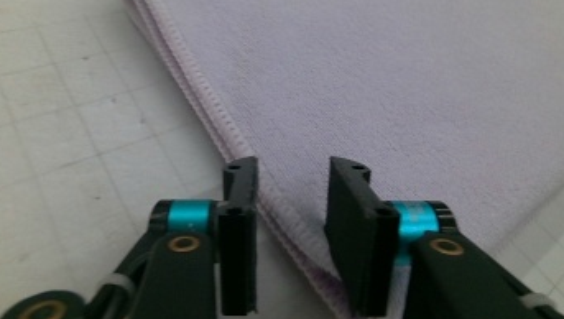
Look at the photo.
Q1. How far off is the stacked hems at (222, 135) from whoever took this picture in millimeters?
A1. 114 millimetres from the camera.

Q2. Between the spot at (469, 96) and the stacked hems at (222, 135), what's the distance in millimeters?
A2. Best guess: 131 millimetres.

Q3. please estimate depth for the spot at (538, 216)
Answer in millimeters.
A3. It's roughly 154 millimetres from the lens.

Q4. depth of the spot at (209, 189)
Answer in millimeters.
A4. About 120 millimetres from the camera.

